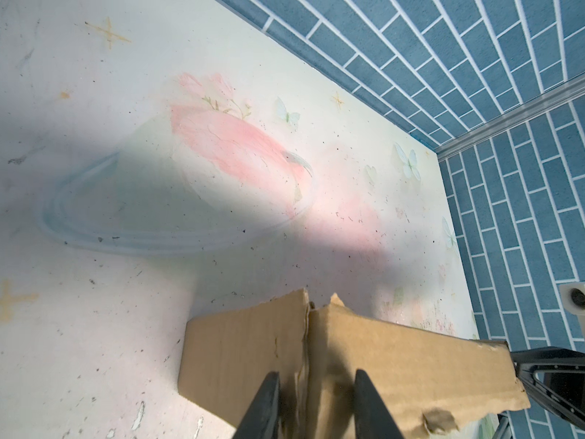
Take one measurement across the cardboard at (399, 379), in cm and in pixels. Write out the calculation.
True size ≈ 32.0 cm
Edge pixels: (184, 347), (527, 398)
Size in pixels = √((527 - 184)² + (398 - 347)²) = 347 px
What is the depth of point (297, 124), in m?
0.364
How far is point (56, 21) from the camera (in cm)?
20.0
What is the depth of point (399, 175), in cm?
55.5
